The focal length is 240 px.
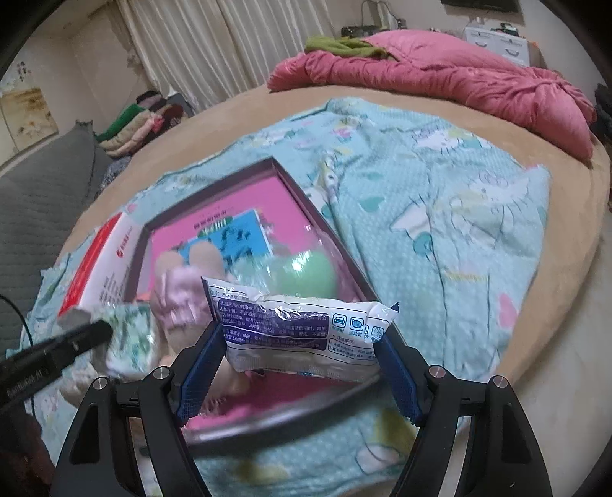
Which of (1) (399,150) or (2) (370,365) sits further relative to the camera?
(1) (399,150)

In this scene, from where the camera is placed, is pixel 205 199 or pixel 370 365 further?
pixel 205 199

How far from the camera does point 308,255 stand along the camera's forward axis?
14.6 cm

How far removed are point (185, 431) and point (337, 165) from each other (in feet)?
1.014

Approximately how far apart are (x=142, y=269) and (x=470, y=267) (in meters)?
0.353

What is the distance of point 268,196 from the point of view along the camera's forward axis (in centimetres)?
28.6

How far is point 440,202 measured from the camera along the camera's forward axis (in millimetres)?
194

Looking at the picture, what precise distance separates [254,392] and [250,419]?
2.0 centimetres

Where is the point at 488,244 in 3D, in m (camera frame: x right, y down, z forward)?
(0.156, -0.014, 0.152)

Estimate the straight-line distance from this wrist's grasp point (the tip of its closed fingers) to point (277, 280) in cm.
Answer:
3.2

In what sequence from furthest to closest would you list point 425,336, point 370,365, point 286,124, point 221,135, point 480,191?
1. point 221,135
2. point 286,124
3. point 480,191
4. point 425,336
5. point 370,365

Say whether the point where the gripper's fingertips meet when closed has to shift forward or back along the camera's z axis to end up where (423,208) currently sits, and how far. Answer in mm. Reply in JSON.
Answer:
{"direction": "forward", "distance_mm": 69}

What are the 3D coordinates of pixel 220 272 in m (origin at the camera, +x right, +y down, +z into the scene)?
(-0.050, 0.007, 0.140)

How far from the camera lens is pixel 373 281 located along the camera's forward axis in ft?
0.567

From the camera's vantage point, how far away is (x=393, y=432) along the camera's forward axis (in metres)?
0.105

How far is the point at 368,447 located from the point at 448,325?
93 millimetres

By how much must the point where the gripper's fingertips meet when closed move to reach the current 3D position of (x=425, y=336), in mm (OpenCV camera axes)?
(81, 13, 6)

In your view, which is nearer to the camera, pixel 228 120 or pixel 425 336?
pixel 425 336

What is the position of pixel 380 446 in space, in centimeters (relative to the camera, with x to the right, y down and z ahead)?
(4.7, 11.0, 10.3)

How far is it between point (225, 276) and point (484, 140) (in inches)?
15.06

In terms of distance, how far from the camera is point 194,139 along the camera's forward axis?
2.346 feet

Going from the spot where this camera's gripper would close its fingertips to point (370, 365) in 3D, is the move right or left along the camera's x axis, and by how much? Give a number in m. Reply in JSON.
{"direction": "right", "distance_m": 0.033}

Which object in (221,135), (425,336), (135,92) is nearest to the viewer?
(425,336)

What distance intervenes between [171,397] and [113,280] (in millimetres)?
224

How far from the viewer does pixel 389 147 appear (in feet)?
0.907

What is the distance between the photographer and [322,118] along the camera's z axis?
0.451 metres

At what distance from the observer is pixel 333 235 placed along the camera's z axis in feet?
0.588
